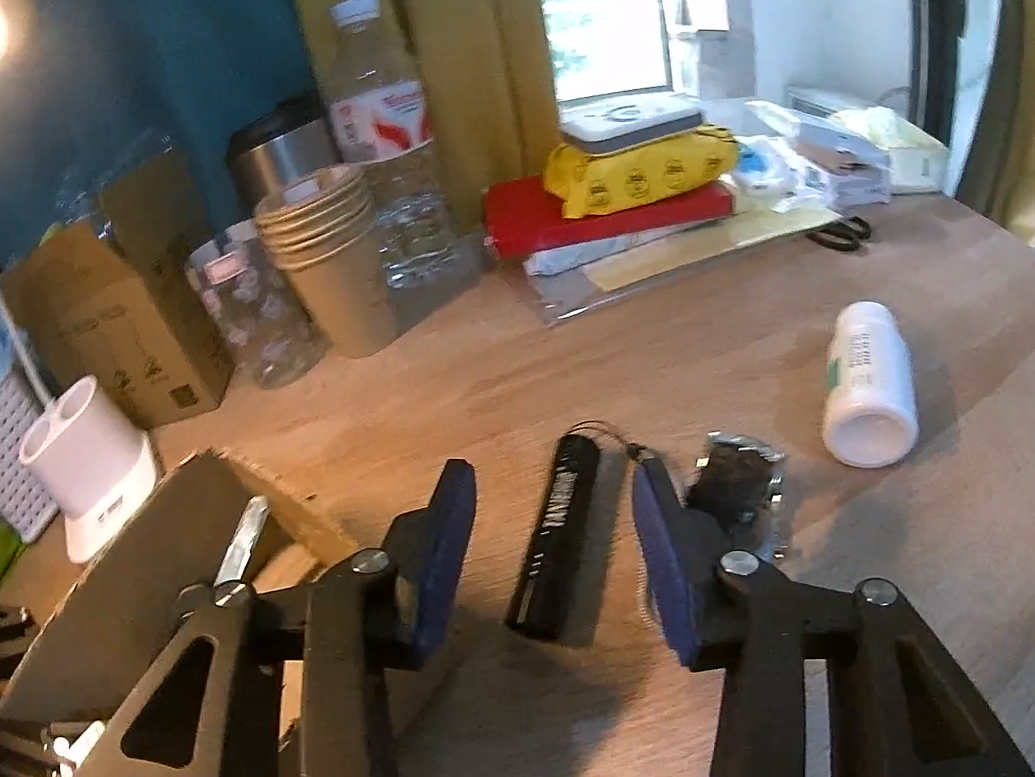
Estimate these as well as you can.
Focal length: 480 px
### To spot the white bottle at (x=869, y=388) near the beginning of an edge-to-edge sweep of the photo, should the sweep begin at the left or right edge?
right

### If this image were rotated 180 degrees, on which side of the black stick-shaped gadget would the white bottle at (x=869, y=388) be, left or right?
left

